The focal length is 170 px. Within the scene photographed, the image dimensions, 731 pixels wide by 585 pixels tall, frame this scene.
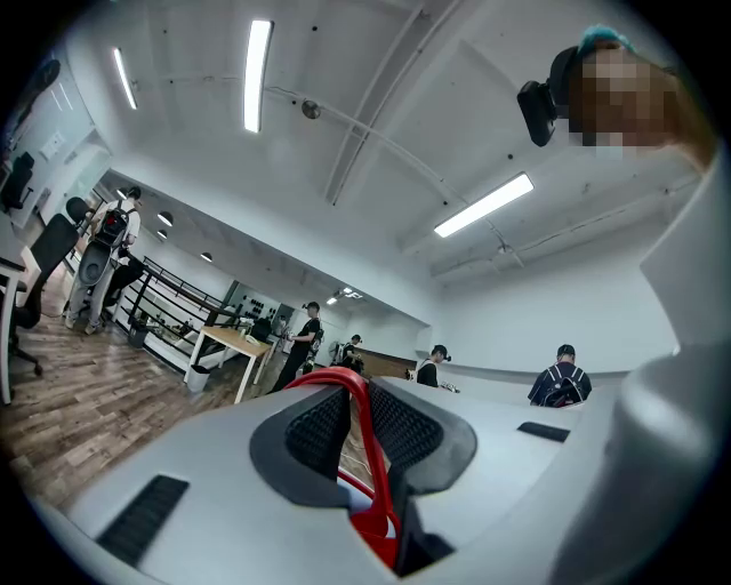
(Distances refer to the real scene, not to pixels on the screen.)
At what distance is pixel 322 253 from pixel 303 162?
1590mm

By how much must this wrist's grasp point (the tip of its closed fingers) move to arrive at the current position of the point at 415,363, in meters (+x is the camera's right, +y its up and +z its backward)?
(1.109, -1.496, -3.356)

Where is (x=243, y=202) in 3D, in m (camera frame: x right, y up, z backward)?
(-1.932, 1.450, -2.275)

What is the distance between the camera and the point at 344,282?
9.098 feet

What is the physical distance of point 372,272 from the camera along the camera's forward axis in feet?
9.91

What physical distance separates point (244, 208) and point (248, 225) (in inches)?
13.22

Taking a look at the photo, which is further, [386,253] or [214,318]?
[386,253]

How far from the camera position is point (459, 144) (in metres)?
1.46

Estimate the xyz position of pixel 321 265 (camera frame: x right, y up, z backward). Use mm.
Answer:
(-657, 418, -2646)

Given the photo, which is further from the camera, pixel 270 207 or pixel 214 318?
pixel 270 207

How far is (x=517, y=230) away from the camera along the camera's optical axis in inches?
78.04

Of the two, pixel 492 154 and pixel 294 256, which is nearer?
pixel 492 154

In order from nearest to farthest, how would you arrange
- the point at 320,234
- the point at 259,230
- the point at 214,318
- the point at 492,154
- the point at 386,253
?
1. the point at 492,154
2. the point at 214,318
3. the point at 259,230
4. the point at 320,234
5. the point at 386,253

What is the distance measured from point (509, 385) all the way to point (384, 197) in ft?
11.07

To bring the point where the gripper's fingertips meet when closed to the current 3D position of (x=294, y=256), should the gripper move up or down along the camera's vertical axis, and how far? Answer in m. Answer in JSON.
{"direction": "up", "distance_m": 0.597}

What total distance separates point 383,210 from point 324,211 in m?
1.03

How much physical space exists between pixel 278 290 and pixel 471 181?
5.58 m

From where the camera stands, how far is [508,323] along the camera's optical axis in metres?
2.08

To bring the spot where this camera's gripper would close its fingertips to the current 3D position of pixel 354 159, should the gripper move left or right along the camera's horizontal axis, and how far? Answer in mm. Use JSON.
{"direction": "left", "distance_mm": 128}

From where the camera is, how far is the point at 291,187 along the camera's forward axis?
104.91 inches

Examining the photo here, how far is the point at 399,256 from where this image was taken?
3.35 metres

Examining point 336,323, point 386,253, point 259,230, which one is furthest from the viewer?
point 336,323

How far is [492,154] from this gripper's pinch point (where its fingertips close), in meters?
2.55

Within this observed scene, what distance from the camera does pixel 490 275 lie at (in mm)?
2708

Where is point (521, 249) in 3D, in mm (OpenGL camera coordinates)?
(2300, 620, -1948)

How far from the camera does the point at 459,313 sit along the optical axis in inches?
118.61

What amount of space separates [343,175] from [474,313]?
3132 mm
